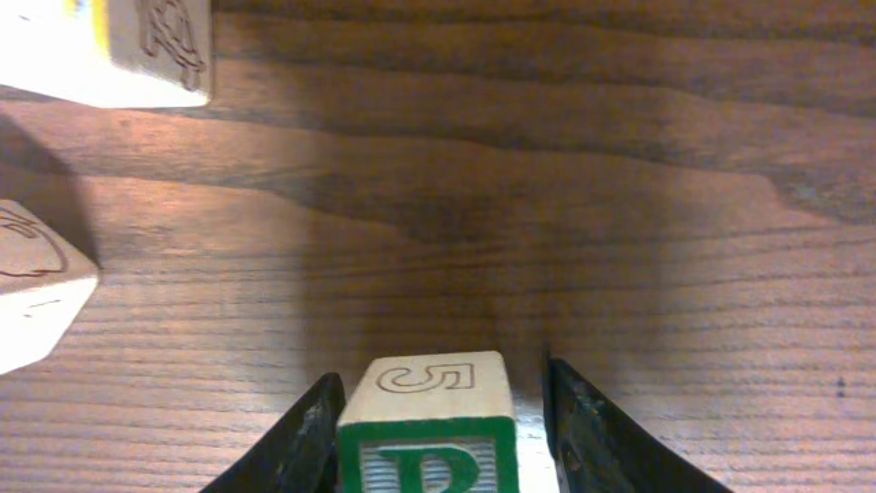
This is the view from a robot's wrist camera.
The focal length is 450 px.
Is the green-faced block at (427, 390) too far for the gripper's fingertips, given they can travel 3 centimeters at most? True or false?
False.
The green-faced block at (427, 390) stays where it is. Does the pale block at (111, 49) need to move up or down in the image to get there?
Down.
Going sideways, which direction moves the gripper toward the pale block at (111, 49): right or left?
Left.
